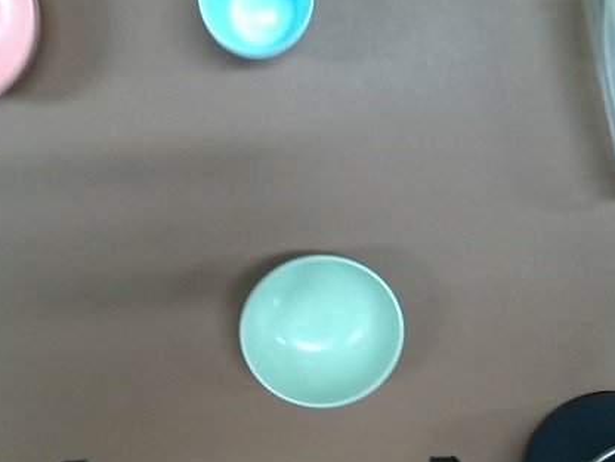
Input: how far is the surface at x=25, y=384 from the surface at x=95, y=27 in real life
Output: roughly 32.8 centimetres
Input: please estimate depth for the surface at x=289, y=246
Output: 50.6 centimetres from the camera.
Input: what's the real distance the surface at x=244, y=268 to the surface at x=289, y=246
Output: About 4.4 centimetres apart.
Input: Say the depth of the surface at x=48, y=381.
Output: I'd say 52.7 centimetres.
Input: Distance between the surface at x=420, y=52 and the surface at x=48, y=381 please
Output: It comes to 44.4 centimetres.
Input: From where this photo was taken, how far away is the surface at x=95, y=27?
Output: It's 45.7 centimetres away.
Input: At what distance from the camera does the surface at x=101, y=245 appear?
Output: Depth: 49.9 centimetres.
